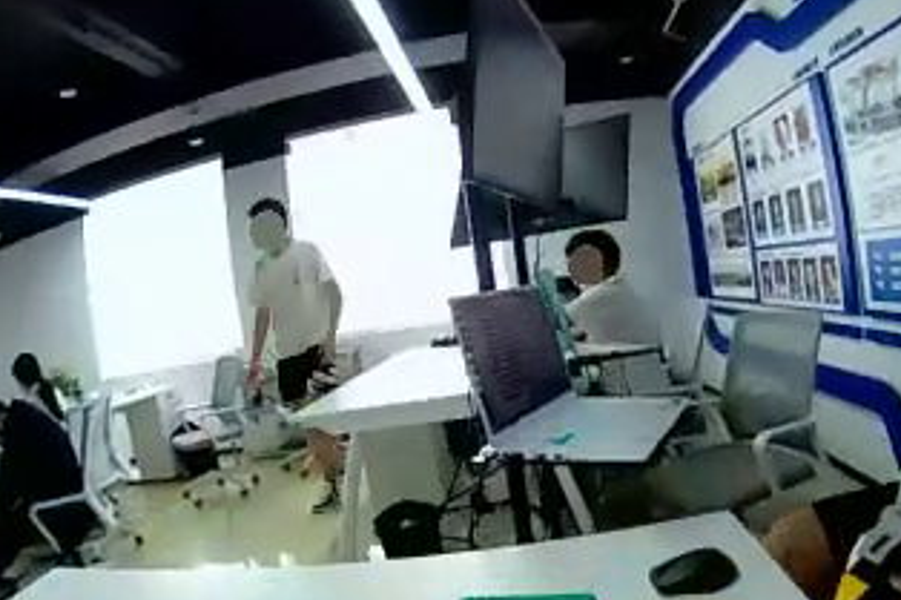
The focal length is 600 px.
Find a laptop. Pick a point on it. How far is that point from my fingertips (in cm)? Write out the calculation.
Where the fingertips would meet: pixel (502, 592), depth ~ 12.4 cm
Laptop: pixel (535, 417), depth ~ 103.4 cm
Ahead = object depth - fingertip depth = 103.4 - 12.4 = 91.0 cm
Right of the fingertips ~ 3.8 cm
Down from the fingertips ~ 4.9 cm
Distance = sqrt(ahead**2 + right**2 + down**2) = sqrt(91.0**2 + 3.8**2 + 4.9**2) = 91.2 cm
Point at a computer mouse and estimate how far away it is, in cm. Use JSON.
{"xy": [698, 569], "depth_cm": 62.3}
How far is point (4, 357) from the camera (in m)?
4.45
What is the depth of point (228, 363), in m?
3.95
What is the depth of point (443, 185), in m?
4.55
